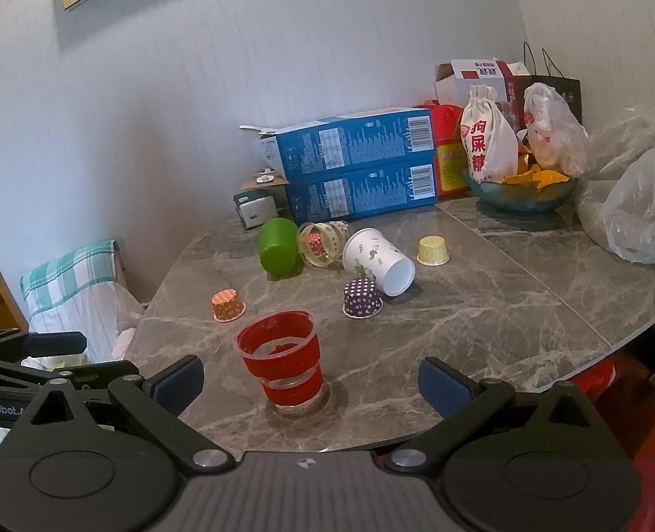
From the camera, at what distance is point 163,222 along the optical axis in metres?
0.891

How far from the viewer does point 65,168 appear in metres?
0.770

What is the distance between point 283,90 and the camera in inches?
31.29

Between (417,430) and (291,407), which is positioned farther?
(291,407)

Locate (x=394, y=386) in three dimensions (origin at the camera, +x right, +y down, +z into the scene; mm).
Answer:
(62, 110, 292)

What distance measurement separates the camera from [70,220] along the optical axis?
835 mm

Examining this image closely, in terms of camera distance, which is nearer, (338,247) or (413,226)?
(338,247)

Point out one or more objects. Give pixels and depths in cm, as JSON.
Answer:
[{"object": "upright red cup", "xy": [282, 359], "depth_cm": 25.5}, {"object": "white paper cup", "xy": [378, 262], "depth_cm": 40.4}]

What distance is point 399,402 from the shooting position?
274mm

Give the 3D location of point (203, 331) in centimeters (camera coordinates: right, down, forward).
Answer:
(-17.0, 8.9, 43.6)

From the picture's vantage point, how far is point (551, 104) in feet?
1.369

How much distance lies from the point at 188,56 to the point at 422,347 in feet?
2.875

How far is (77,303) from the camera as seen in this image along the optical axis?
801 mm

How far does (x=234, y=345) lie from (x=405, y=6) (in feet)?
3.098

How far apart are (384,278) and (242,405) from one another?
0.701ft

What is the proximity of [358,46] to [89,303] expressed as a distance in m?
1.041

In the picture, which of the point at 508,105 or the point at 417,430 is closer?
the point at 417,430

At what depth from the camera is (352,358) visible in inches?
13.31
